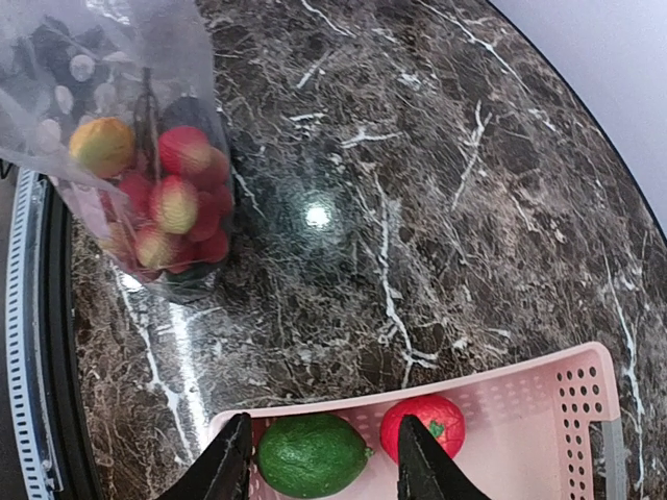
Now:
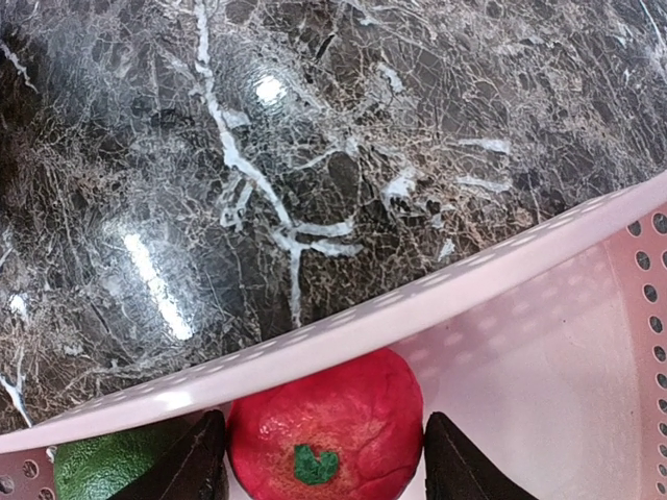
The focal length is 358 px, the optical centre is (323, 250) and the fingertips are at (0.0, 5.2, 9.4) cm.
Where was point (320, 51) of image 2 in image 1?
[439, 272]
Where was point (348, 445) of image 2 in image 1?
[446, 424]
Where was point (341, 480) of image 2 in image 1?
[442, 437]
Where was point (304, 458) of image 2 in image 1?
[433, 425]
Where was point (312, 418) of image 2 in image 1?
[436, 412]
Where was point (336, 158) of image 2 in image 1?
[436, 326]
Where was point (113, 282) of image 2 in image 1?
[305, 353]
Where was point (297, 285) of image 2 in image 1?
[407, 377]
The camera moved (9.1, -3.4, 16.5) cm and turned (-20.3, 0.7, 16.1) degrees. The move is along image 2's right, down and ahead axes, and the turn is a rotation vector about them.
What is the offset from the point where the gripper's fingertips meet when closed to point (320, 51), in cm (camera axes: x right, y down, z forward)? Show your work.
Match in image 1: (439, 272)
Lens distortion: too large to triangulate
Depth ≈ 13.8 cm
Right of the camera ≈ -0.1 cm
Down from the camera ≈ -8.6 cm
Offset = (right, down, depth) - fingertips = (-0.1, -8.6, 13.8) - (0.0, 5.2, 9.4) = (-0.1, -13.8, 4.4) cm
Would the fingertips close on that exact spot? no
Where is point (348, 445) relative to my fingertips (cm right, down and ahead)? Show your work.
Match in image 1: (446, 424)
Lens distortion: too large to triangulate
Depth ≈ 7.7 cm
Right of the camera ≈ 0.6 cm
Down from the camera ≈ 4.7 cm
Offset = (right, down, depth) - fingertips = (0.6, 4.7, 7.7) - (0.0, 5.2, 9.4) = (0.6, -0.5, -1.7) cm
Would the fingertips close on that exact spot? maybe
